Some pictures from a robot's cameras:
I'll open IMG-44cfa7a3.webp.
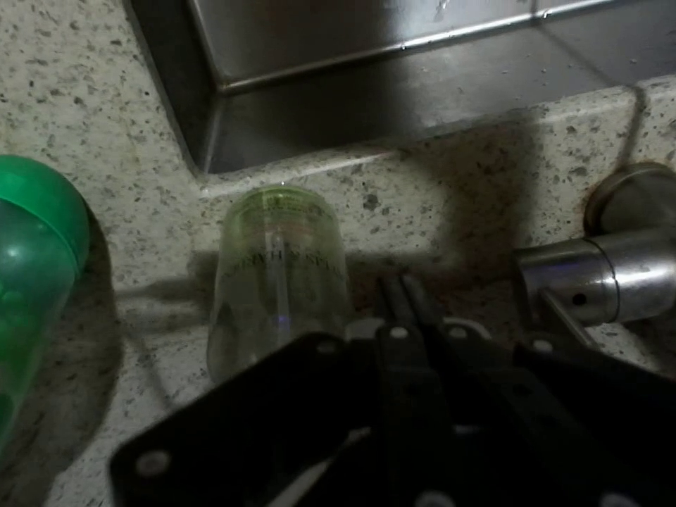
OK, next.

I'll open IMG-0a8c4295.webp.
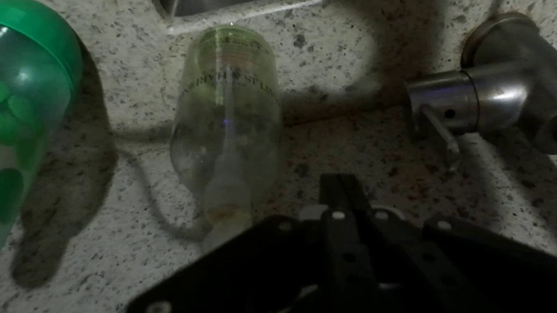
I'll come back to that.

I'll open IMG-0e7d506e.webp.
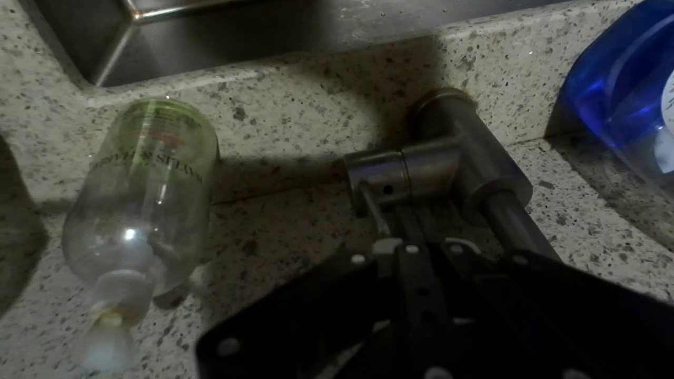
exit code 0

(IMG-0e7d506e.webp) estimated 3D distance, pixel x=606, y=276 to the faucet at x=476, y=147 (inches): 4.8
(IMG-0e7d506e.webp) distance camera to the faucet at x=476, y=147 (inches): 10.5
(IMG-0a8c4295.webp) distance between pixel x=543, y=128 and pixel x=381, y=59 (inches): 5.0
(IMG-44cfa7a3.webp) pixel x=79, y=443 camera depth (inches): 12.6
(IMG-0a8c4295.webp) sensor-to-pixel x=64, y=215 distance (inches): 13.2
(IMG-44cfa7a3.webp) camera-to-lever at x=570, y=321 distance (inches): 10.2
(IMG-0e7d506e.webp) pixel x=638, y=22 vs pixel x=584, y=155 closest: pixel x=638, y=22
